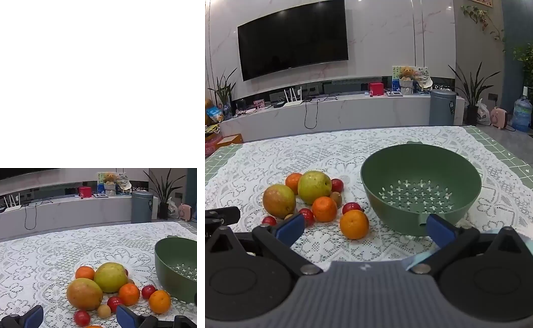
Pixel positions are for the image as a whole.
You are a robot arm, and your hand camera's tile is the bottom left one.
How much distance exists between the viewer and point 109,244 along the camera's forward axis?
21.55 inches

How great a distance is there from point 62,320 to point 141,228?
532 mm

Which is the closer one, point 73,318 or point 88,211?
point 73,318

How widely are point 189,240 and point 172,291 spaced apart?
7.21 inches

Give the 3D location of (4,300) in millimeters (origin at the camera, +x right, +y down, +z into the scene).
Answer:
(-218, 118, 314)

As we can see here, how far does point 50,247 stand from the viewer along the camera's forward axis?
53.6 centimetres

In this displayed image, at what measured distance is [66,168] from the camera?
5.785 ft

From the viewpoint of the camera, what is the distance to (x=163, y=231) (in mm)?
658

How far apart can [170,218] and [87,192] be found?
1.240m

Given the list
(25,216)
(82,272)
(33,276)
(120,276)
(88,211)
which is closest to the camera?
(120,276)

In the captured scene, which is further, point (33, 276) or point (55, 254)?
point (55, 254)

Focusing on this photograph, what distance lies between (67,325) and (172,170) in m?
2.563

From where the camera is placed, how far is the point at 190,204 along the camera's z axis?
2.415 meters

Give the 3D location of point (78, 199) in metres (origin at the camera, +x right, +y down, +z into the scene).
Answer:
(-0.216, -0.570, 1.801)

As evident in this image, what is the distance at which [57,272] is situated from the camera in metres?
0.410

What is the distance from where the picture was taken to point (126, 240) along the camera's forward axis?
0.576m

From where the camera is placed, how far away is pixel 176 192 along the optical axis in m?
2.291
